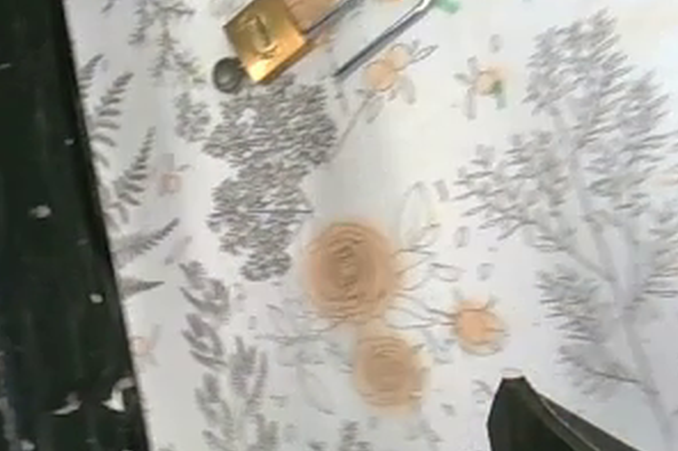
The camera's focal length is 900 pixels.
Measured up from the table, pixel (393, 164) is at 0.0cm.
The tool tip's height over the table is 20.0cm.
